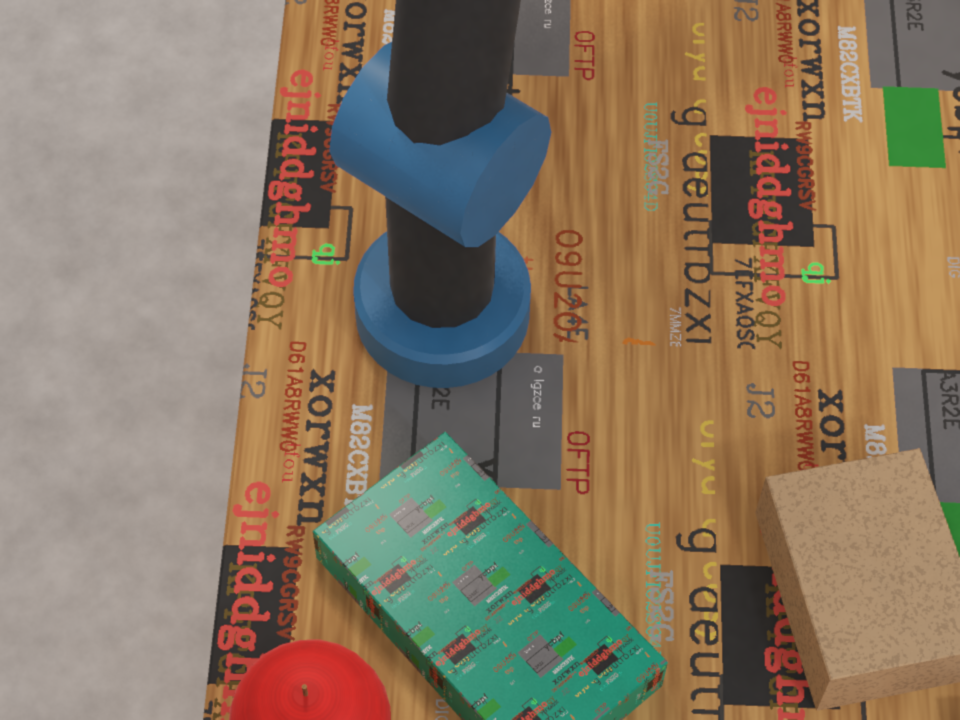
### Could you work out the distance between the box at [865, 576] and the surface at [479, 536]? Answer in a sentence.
The estimated distance from the surface at [479, 536] to the box at [865, 576] is 204 mm.

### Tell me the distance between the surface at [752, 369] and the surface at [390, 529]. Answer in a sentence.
The surface at [390, 529] lies at a distance from the surface at [752, 369] of about 242 mm.

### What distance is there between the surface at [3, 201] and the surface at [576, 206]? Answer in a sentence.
Between the surface at [3, 201] and the surface at [576, 206], the distance is 1256 mm.

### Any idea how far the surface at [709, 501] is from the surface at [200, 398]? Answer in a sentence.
The direct distance between the surface at [709, 501] and the surface at [200, 398] works out to 1150 mm.

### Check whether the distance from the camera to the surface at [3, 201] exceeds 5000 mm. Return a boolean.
false

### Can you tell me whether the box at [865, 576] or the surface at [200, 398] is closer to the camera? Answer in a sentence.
Out of the box at [865, 576] and the surface at [200, 398], closest to the camera is the box at [865, 576].

